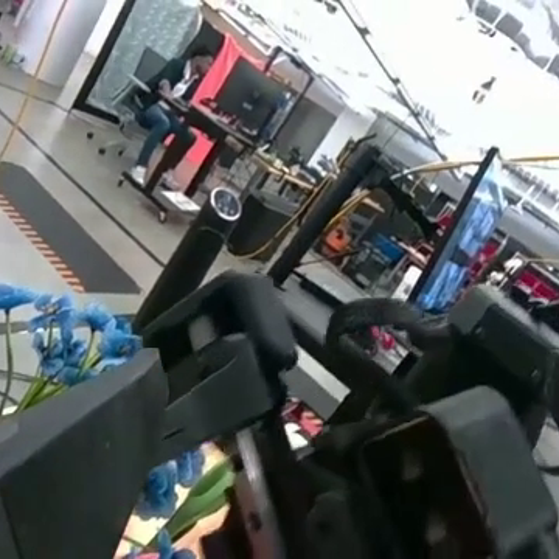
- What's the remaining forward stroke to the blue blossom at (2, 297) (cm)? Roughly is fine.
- about 21 cm
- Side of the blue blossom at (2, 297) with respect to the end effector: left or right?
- left
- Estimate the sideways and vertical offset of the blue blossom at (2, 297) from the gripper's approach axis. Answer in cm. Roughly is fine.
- left: 22 cm; down: 7 cm
